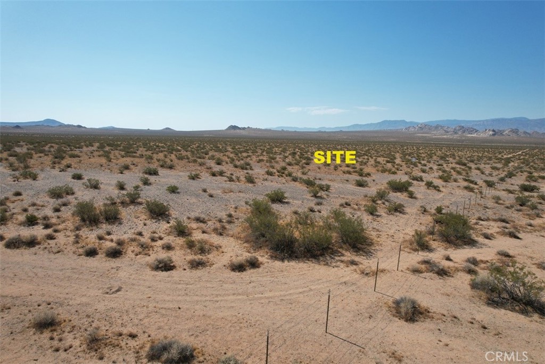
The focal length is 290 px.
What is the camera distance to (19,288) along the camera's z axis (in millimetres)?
7477

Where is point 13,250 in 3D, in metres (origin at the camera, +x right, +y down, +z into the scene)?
(-8.68, 2.28, 9.60)

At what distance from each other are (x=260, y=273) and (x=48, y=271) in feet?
20.2

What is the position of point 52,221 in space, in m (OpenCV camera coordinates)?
(-9.45, 1.69, 12.32)

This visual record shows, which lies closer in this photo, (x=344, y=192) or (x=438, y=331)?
(x=438, y=331)

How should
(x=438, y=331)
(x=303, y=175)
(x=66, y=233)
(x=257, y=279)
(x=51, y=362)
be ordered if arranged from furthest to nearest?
(x=303, y=175)
(x=66, y=233)
(x=257, y=279)
(x=438, y=331)
(x=51, y=362)

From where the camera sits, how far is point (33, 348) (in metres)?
5.57

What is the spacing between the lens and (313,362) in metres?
5.45

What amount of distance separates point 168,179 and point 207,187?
4.72 meters

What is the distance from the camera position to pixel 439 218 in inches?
545

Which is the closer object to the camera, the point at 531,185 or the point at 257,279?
the point at 257,279

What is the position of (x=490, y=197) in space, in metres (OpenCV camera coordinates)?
(15.03, 1.06, 19.75)

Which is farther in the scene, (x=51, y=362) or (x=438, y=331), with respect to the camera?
(x=438, y=331)

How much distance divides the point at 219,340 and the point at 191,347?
0.58 metres

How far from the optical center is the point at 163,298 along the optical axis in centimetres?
730

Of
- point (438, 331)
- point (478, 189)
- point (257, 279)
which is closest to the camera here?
point (438, 331)

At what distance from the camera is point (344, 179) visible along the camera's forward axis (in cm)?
2675

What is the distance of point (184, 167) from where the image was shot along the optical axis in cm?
3067

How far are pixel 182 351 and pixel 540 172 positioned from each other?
41.0m

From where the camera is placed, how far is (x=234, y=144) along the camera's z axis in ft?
228

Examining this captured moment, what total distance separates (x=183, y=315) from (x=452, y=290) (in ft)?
23.6

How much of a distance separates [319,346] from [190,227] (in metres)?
8.14

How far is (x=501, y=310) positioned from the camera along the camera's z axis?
279 inches
